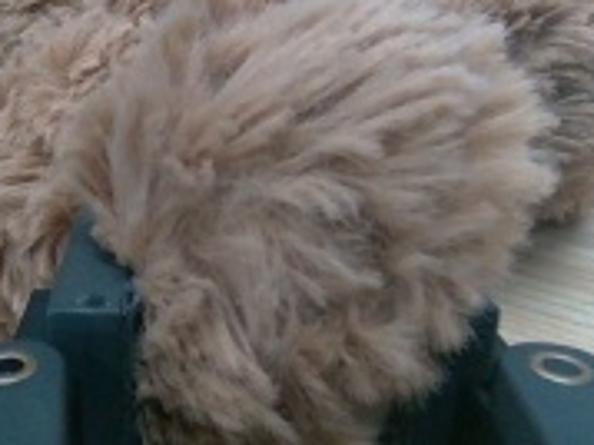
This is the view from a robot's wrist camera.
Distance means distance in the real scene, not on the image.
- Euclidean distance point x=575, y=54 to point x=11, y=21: 5.1 inches.
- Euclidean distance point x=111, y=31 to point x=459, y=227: 2.7 inches.
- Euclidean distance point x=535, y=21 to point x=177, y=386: 5.5 inches.
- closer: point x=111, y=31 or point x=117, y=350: Point x=117, y=350.
